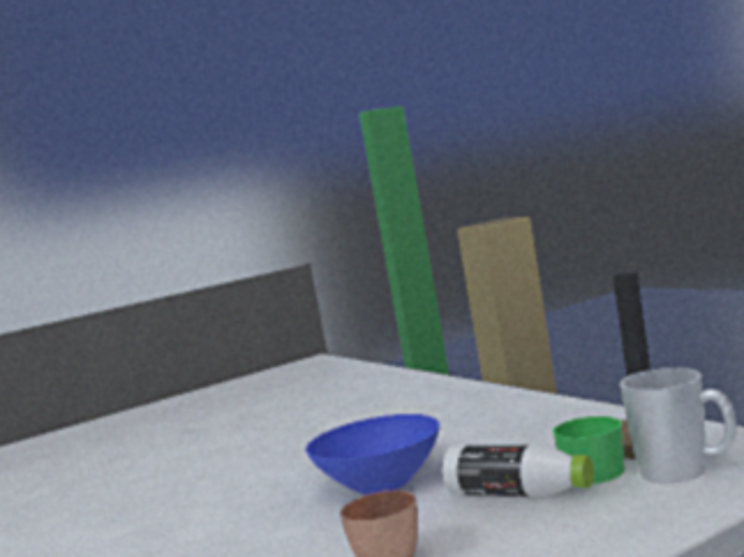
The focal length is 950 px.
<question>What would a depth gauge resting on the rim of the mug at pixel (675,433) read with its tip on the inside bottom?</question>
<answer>8.7 centimetres</answer>
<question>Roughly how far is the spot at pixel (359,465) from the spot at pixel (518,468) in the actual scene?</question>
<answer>16.4 centimetres</answer>
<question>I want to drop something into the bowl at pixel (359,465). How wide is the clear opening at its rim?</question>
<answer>14.0 centimetres</answer>
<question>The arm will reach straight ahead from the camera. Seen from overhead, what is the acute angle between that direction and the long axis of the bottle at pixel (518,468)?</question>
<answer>56 deg</answer>
